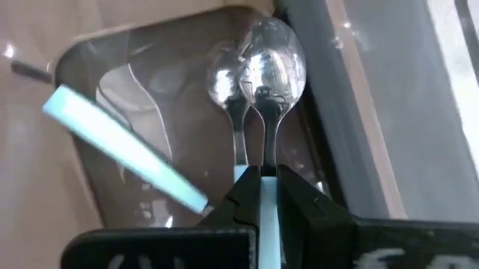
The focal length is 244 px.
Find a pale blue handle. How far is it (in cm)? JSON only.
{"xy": [123, 146], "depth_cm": 11.8}
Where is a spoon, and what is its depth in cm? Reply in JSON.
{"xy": [263, 75], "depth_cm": 11.0}
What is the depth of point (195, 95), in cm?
13.8
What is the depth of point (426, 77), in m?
0.17
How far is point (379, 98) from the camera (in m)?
0.16
